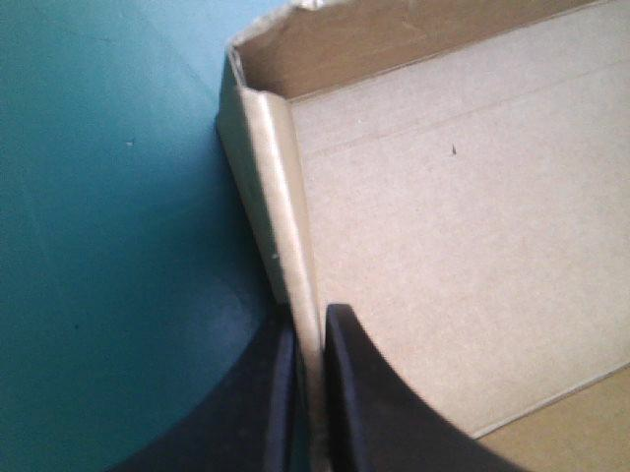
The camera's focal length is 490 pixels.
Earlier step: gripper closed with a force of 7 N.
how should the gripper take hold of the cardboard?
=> Pinch the thin wall gently, don't crush it.
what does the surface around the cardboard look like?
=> It's a plain, smooth blue-teal surface with a few small specks.
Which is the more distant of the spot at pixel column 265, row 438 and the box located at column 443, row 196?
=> box located at column 443, row 196
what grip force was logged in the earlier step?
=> The logged grip force was 7 N.
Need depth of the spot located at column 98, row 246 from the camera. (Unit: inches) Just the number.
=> 7.3
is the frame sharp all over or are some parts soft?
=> It's a bit soft, with the dark shape at the bottom edge looking blurry.
